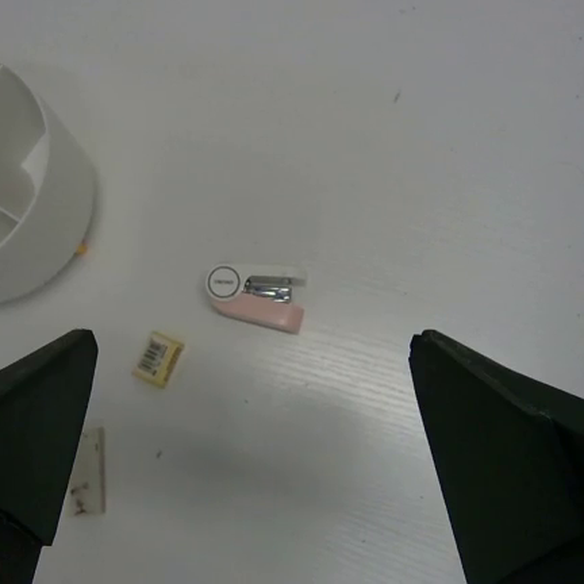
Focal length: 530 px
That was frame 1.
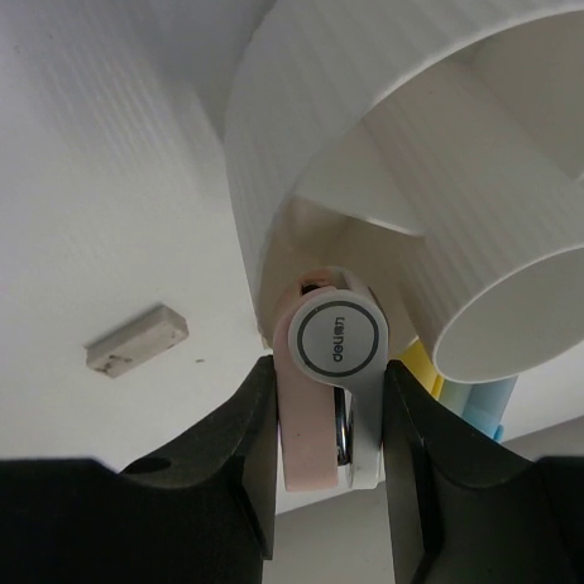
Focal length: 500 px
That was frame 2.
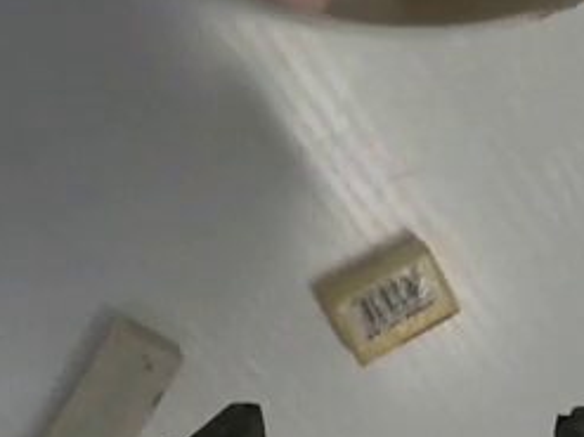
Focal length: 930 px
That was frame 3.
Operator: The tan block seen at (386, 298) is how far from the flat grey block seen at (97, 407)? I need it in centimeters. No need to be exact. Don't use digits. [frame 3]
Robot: Eight centimetres.
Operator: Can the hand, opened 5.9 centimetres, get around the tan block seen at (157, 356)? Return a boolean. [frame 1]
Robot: True
